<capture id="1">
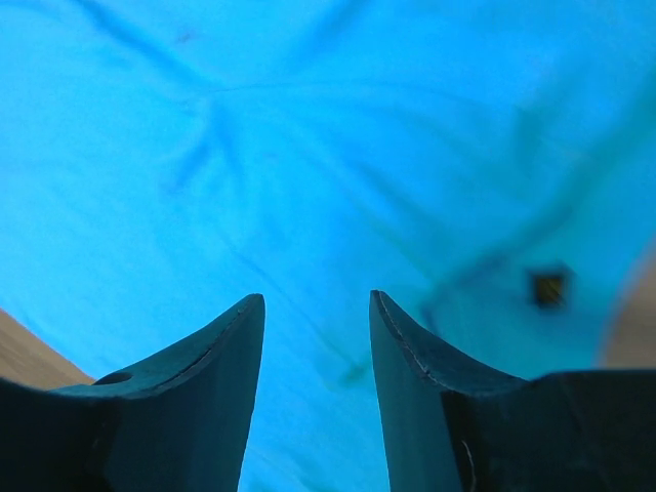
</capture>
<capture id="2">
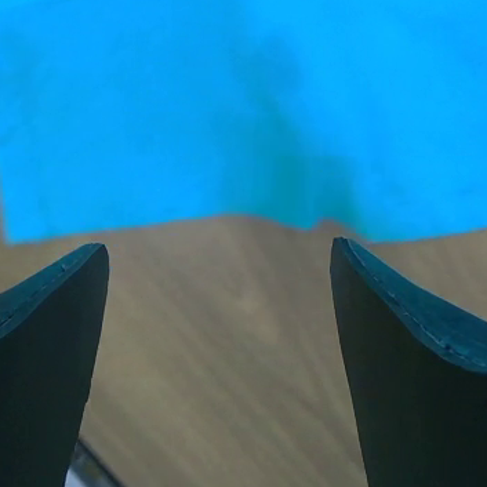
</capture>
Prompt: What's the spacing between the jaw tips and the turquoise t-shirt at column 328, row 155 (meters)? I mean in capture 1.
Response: 0.091

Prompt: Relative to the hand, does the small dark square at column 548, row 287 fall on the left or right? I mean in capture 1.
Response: right

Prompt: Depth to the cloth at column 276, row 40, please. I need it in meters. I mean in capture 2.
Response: 0.214

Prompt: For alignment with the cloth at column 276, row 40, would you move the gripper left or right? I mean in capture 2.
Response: right

